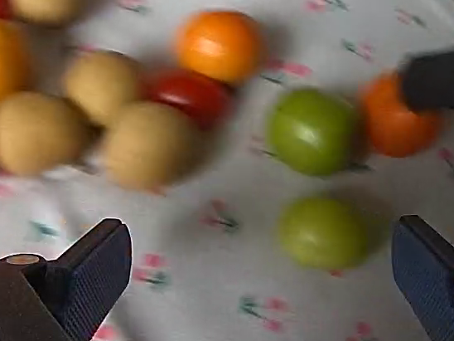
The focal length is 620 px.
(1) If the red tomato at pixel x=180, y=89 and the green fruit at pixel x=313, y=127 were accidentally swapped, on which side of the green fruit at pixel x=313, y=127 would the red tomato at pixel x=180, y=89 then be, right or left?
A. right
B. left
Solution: A
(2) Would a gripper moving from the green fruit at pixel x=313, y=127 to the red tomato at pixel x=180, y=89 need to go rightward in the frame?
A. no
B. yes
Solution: A
